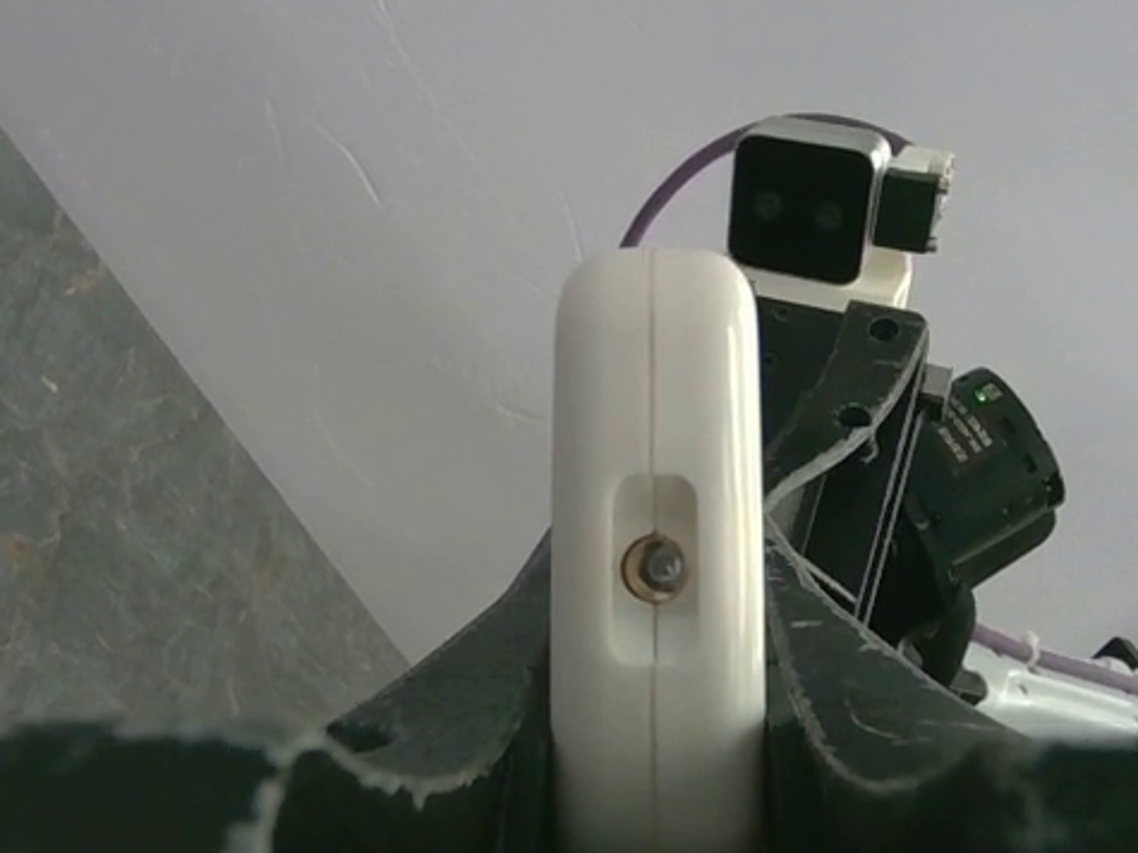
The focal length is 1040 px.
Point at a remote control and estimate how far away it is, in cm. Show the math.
Position in the image: (655, 470)
Endpoints: (552, 578), (763, 578)
Span in the image = 763 - 552 = 211 px
Actual span ≈ 1.8 cm
Distance from the camera = focal length × actual span / span in the image = 1040 × 1.8 / 211 = 8.9 cm
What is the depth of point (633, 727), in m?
0.085
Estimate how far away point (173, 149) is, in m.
0.687
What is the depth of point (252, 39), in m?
0.683
